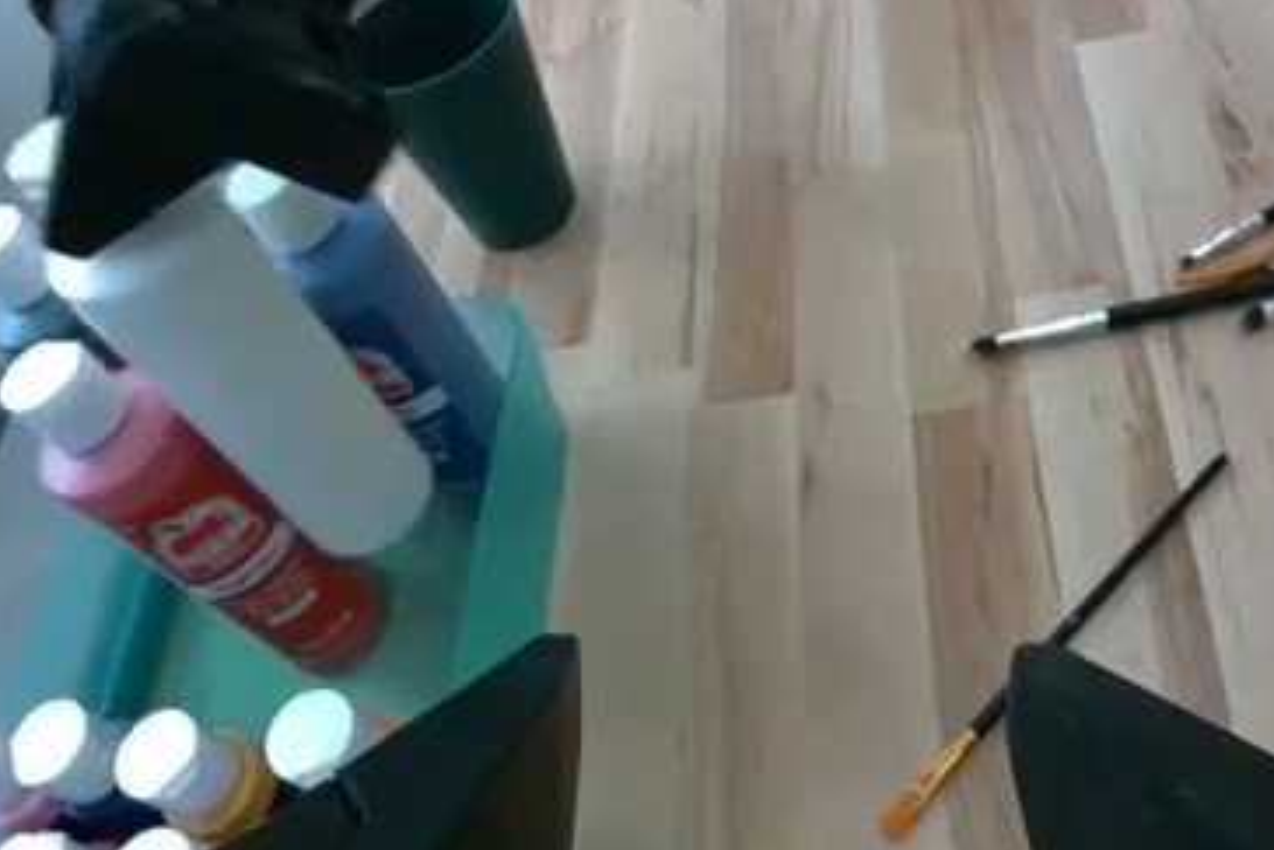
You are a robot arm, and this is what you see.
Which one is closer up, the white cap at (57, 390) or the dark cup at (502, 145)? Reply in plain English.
The white cap, I think.

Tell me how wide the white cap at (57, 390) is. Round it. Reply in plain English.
Just about 1 in.

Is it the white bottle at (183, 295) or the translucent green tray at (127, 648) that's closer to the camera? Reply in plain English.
The white bottle is nearer the lens.

